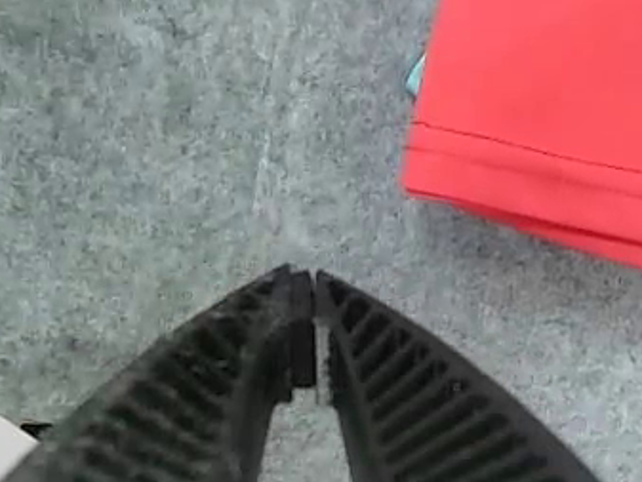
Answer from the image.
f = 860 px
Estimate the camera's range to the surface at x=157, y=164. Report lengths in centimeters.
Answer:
Somewhere near 26 cm.
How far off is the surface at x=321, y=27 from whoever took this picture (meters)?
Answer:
It's about 0.27 m away.
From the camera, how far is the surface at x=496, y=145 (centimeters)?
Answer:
23 cm, roughly.
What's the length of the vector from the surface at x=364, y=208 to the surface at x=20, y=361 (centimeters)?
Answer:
They're about 11 cm apart.
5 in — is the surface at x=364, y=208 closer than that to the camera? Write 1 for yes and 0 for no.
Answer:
0
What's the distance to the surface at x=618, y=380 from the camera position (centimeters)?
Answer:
Roughly 32 cm from the viewpoint.
